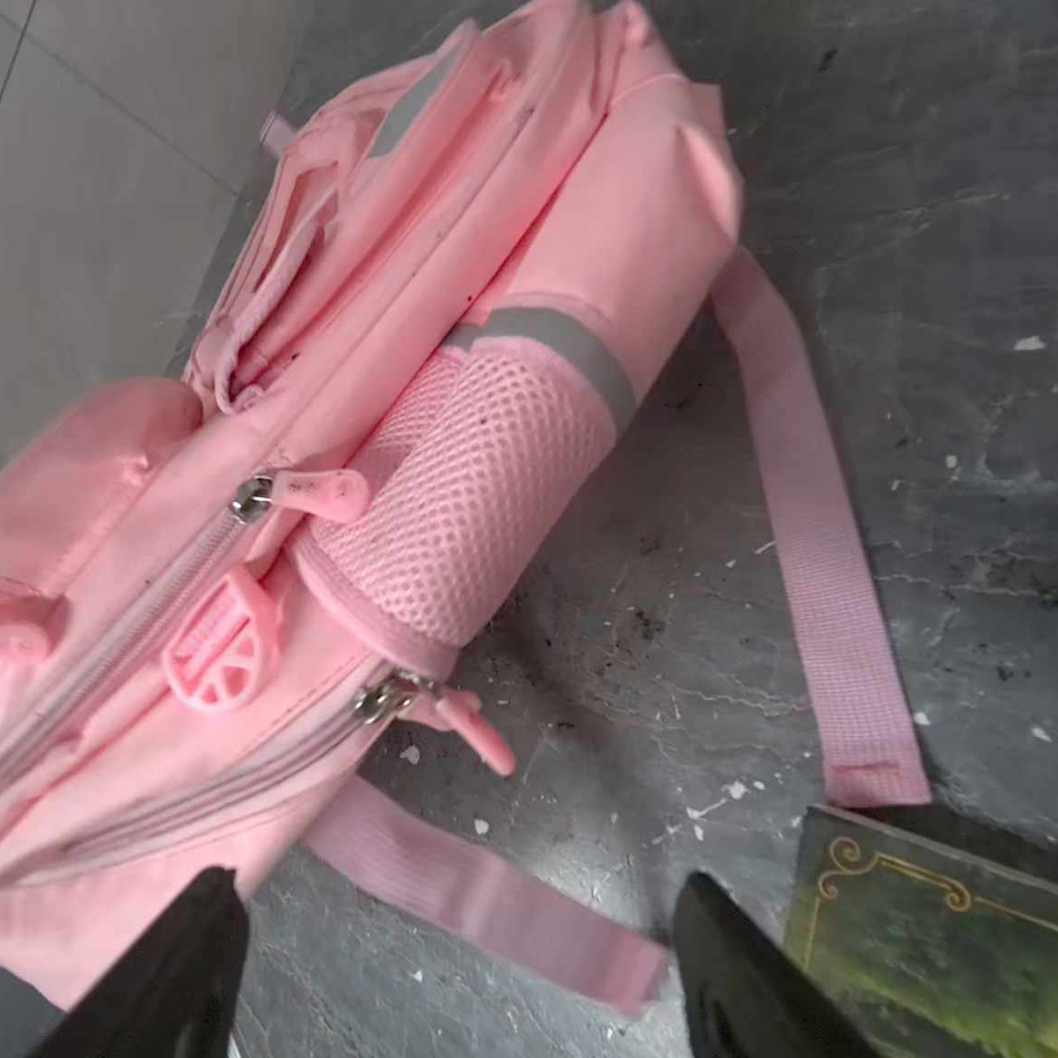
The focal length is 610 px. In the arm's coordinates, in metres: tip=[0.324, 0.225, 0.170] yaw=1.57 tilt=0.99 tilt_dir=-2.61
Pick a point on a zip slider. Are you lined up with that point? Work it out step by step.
Zip slider: pixel (332, 495)
Where the gripper would land, going straight down: (730, 828)
Offset right in the image ≈ -0.050 m
Offset up in the image ≈ 0.081 m
Image right, in the arm's axes = (cos(yaw), sin(yaw)) = (cos(1.57), sin(1.57)) = (0.001, 1.000)
Image up, in the arm's axes = (-sin(yaw), cos(yaw)) = (-1.000, 0.001)
Move = offset right × image right + offset up × image up = -0.050 × (0.001, 1.000) + 0.081 × (-1.000, 0.001) = (-0.081, -0.050) m
New position = tip + move = (0.324, 0.225) + (-0.081, -0.050) = (0.243, 0.175) m
Length of the move = √((-0.081)² + (-0.050)²) = 0.095 m
Lined up (within 0.02 m)? 0.095 ≥ 0.02, so no
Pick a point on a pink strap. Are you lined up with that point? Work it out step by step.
Pink strap: pixel (873, 772)
Where the gripper would land, going straight down: (730, 828)
Offset right in the image ≈ 0.046 m
Offset up in the image ≈ 0.017 m
Image right, in the arm's axes = (cos(yaw), sin(yaw)) = (cos(1.57), sin(1.57)) = (0.001, 1.000)
Image up, in the arm's axes = (-sin(yaw), cos(yaw)) = (-1.000, 0.001)
Move = offset right × image right + offset up × image up = 0.046 × (0.001, 1.000) + 0.017 × (-1.000, 0.001) = (-0.017, 0.046) m
New position = tip + move = (0.324, 0.225) + (-0.017, 0.046) = (0.307, 0.271) m
Length of the move = √((-0.017)² + 0.046²) = 0.049 m
Lined up (within 0.02 m)? 0.049 ≥ 0.02, so no
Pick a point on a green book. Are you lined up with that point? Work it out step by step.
Green book: pixel (970, 963)
Where the gripper would land, going straight down: (730, 828)
Offset right in the image ≈ 0.060 m
Offset up in the image ≈ -0.028 m
Image right, in the arm's axes = (cos(yaw), sin(yaw)) = (cos(1.57), sin(1.57)) = (0.001, 1.000)
Image up, in the arm's axes = (-sin(yaw), cos(yaw)) = (-1.000, 0.001)
Move = offset right × image right + offset up × image up = 0.060 × (0.001, 1.000) + (-0.028) × (-1.000, 0.001) = (0.028, 0.060) m
New position = tip + move = (0.324, 0.225) + (0.028, 0.060) = (0.352, 0.285) m
Length of the move = √(0.028² + 0.060²) = 0.066 m
Lined up (within 0.02 m)? 0.066 ≥ 0.02, so no
